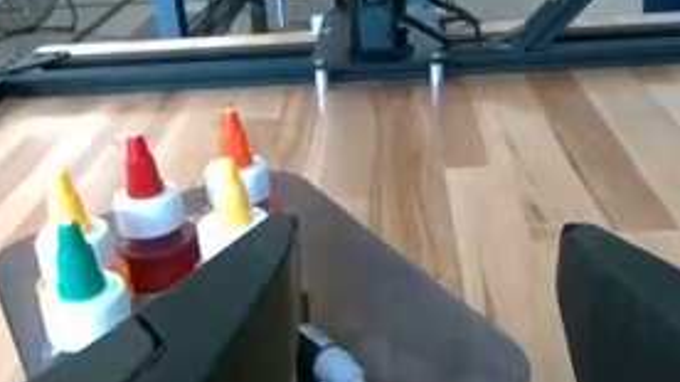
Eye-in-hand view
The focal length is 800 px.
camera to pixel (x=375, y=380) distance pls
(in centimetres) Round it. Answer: 35 centimetres
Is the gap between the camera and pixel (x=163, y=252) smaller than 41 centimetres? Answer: yes
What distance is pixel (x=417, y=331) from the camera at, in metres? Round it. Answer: 0.31 metres
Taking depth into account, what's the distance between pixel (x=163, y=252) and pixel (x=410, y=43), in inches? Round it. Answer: 20 inches
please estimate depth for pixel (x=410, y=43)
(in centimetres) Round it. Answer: 79 centimetres
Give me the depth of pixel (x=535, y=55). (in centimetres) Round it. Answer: 77 centimetres
